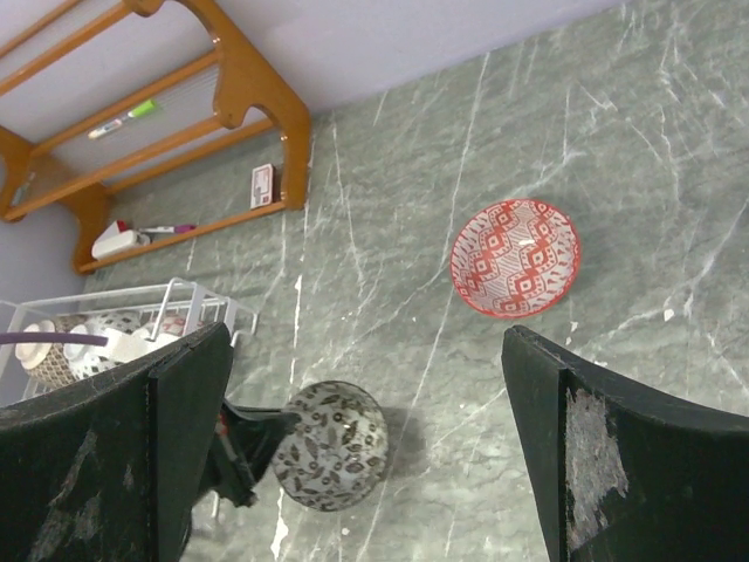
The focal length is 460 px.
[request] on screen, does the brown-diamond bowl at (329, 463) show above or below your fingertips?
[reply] Below
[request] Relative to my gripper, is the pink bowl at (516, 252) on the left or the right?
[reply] Right
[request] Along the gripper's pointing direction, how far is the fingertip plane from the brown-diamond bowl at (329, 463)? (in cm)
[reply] 6.7 centimeters
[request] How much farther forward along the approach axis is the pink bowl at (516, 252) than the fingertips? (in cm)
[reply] 23.7 centimeters
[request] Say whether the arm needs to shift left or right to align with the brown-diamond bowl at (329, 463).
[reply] Left
